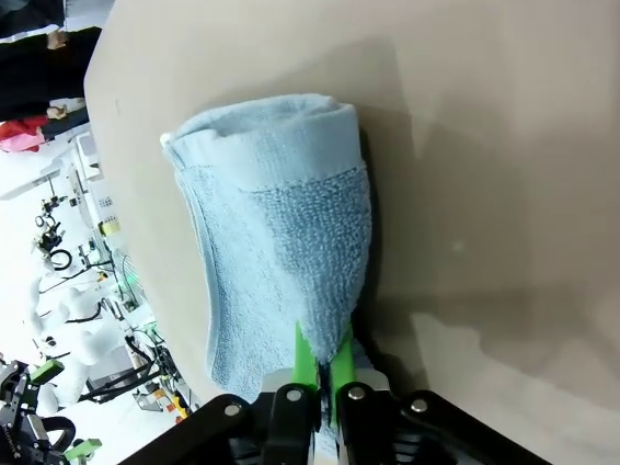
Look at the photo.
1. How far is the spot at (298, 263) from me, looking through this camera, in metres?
About 0.123m.
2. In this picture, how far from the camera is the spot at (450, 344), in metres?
About 0.142m.
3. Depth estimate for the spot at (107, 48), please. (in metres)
About 0.377m.
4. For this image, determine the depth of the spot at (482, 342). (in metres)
About 0.128m.
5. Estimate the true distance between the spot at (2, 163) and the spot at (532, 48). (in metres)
About 5.041m.
